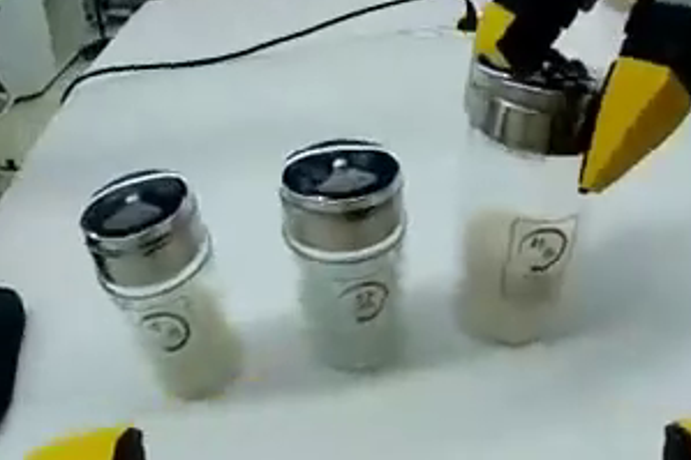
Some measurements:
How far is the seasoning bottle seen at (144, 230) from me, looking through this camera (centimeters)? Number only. 14.1
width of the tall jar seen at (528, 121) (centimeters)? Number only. 4.5
